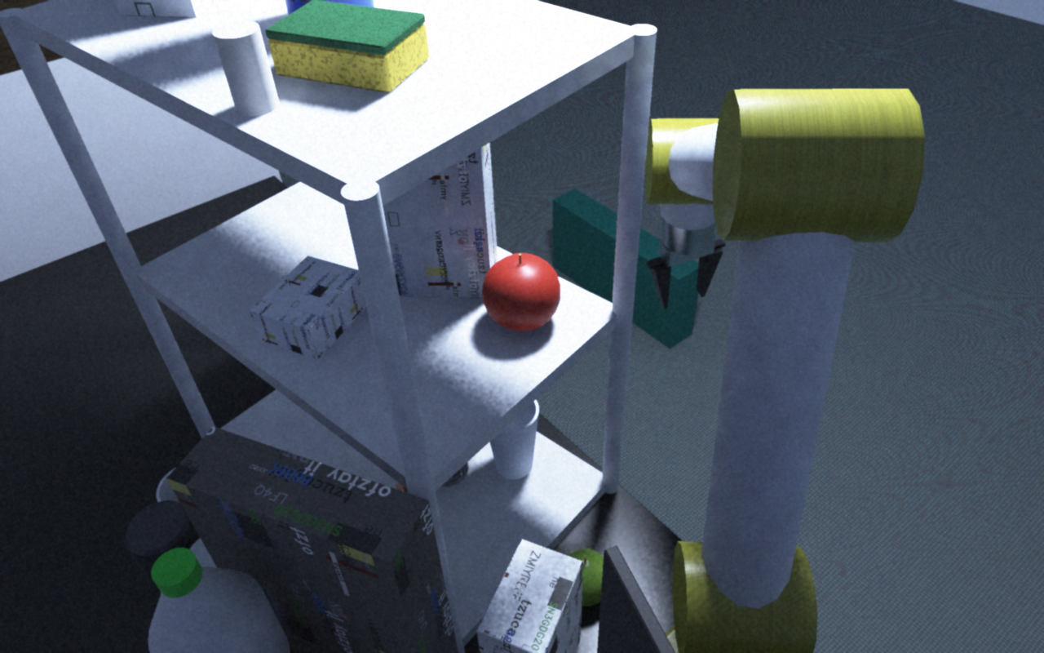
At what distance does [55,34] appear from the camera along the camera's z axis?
0.60 m

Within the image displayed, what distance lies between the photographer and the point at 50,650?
82.3 cm

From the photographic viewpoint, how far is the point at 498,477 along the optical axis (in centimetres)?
94.9

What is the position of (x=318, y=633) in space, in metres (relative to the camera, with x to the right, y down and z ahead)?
(-0.187, 0.282, 0.710)

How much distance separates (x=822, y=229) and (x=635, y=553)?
53.3 cm

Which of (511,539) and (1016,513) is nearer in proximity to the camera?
(511,539)

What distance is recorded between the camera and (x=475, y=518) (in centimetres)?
90.6

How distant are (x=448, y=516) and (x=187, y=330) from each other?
561 millimetres

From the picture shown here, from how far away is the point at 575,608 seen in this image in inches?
28.81

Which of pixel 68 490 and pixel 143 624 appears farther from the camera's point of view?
pixel 68 490

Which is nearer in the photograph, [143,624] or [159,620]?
[159,620]

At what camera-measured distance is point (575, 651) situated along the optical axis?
0.80 m

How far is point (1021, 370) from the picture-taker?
2.26 meters

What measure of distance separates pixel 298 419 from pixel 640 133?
0.63 metres

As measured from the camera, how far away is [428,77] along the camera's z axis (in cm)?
52.5

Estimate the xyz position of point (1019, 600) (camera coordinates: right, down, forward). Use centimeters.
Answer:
(112.3, 61.7, 174.4)

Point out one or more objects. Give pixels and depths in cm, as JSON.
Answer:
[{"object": "box", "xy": [320, 547], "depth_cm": 58.1}]

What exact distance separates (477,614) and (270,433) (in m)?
0.38
